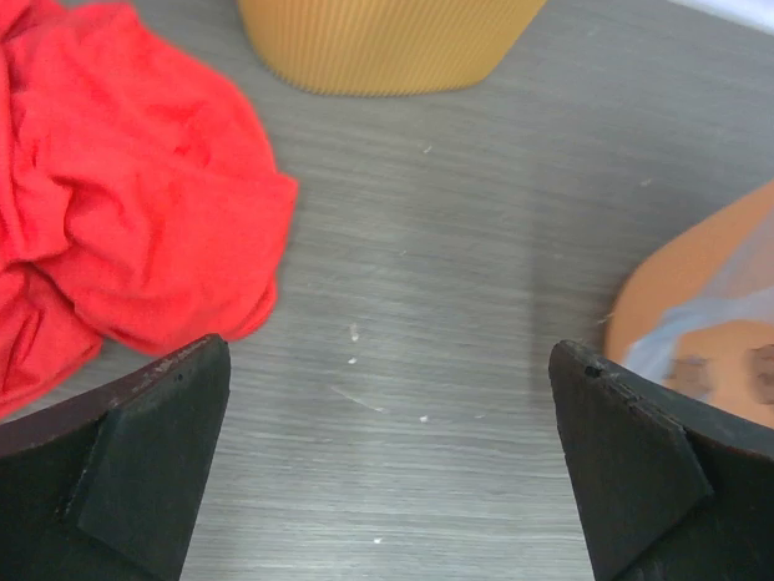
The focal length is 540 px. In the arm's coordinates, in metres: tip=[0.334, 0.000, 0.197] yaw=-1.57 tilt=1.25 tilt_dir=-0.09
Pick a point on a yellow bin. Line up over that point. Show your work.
Yellow bin: at (352, 40)
Where the gripper would land: (312, 424)
Gap right in the picture ≈ 0.004 m
Gap up in the picture ≈ 0.217 m
Picture right, in the arm's axes = (cos(yaw), sin(yaw)) = (cos(-1.57), sin(-1.57)) = (0.001, -1.000)
Picture up, in the arm's axes = (-sin(yaw), cos(yaw)) = (1.000, 0.001)
Move = gap right × picture right + gap up × picture up = 0.004 × (0.001, -1.000) + 0.217 × (1.000, 0.001) = (0.217, -0.004) m
New position = tip + move = (0.334, 0.000) + (0.217, -0.004) = (0.551, -0.004) m
Distance to move = √(0.217² + (-0.004)²) = 0.217 m
Lined up before the move (within 0.02 m)? 0.217 ≥ 0.02, so no
